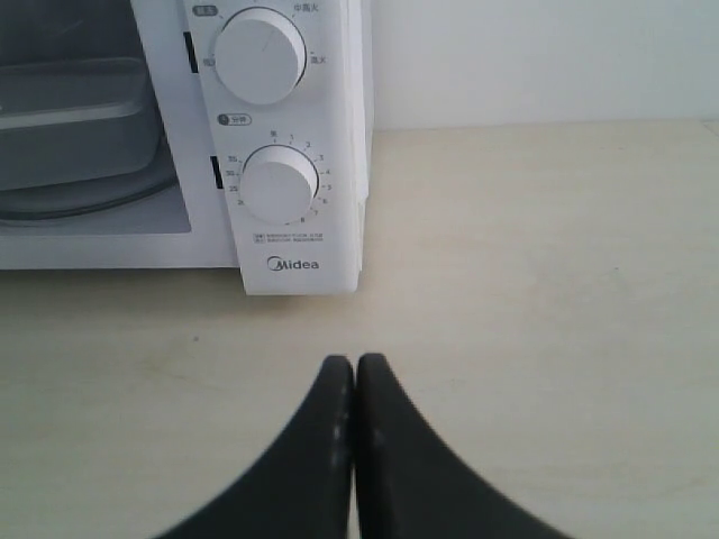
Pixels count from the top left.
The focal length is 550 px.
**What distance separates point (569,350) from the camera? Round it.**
approx. 35 centimeters

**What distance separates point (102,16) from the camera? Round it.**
approx. 52 centimeters

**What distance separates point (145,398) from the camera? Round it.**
approx. 34 centimeters

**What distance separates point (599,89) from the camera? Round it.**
approx. 62 centimeters

